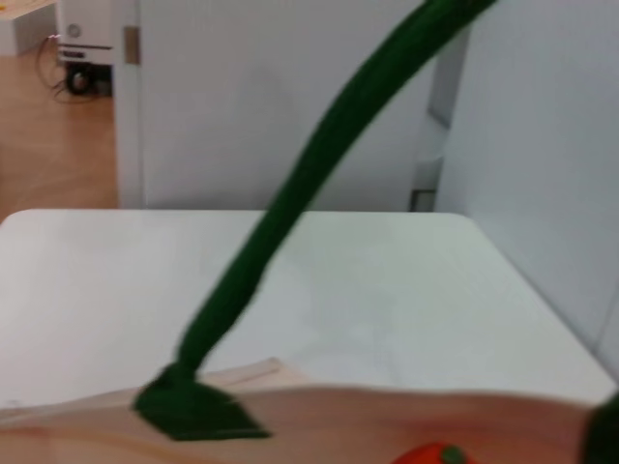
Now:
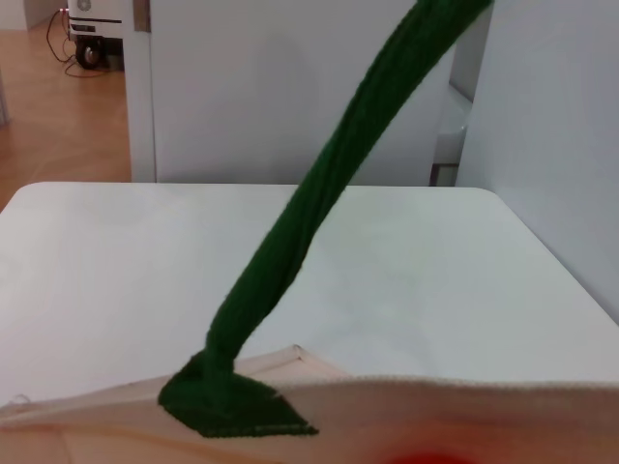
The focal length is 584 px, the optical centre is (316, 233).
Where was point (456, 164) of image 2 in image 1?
[434, 190]
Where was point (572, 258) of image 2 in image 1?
[541, 281]
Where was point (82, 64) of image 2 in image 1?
[71, 90]
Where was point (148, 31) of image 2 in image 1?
[137, 63]
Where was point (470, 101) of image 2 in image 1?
[447, 131]
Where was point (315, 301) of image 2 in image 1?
[295, 322]
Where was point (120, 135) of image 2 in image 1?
[108, 160]
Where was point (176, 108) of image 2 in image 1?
[163, 137]
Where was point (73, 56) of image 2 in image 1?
[61, 82]
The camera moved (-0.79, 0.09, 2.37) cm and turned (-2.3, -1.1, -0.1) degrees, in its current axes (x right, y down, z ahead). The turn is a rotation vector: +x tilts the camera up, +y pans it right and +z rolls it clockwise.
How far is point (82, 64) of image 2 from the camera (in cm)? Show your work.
In image 1: (71, 90)
Lens distortion: small
Without the rotation = (71, 90) rotated by (2.3, 1.1, 0.1) degrees = (82, 66)
Disparity in y = 66 − 64 = 2 px, too small to triangulate
Estimated depth ≈ 325.5 cm
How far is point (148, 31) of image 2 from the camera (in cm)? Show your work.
In image 1: (137, 63)
Lens distortion: small
Without the rotation = (137, 63) rotated by (2.3, 1.1, 0.1) degrees = (147, 38)
Disparity in y = 38 − 31 = 7 px, too small to triangulate
Estimated depth ≈ 65.8 cm
